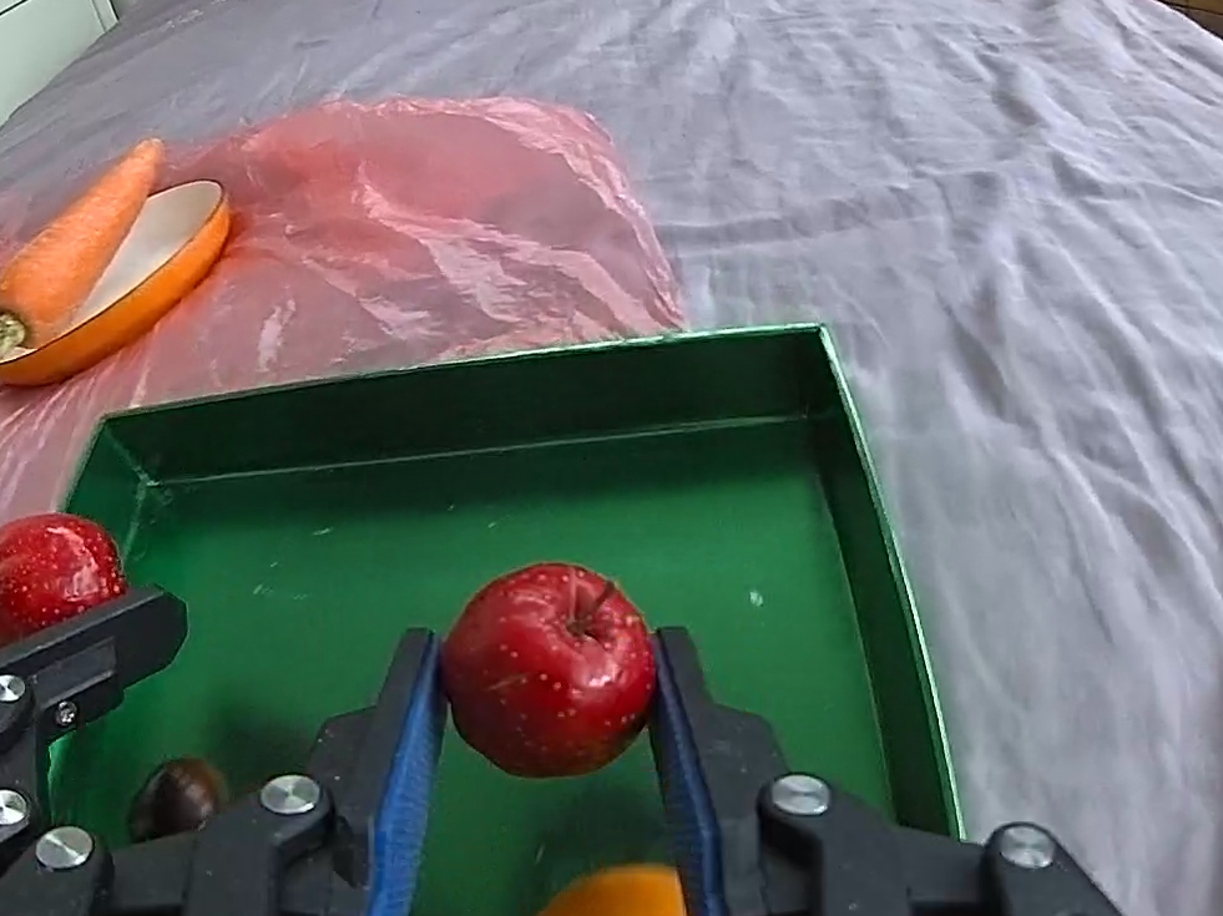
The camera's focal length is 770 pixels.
Prompt: Need the farther of the smaller apple located at column 547, row 663 and the carrot located at column 41, row 287 from the camera.
Response: carrot

Prompt: i need the depth for the green tray located at column 326, row 517
[m] Just the number.
Response: 0.217

Prompt: I'm curious how wide the smaller apple located at column 547, row 663 is. [m] Just the number.
Response: 0.029

Prompt: How much distance separates the camera from the crinkled pink plastic sheet located at column 402, row 231 in m? Just the number.
Response: 0.293

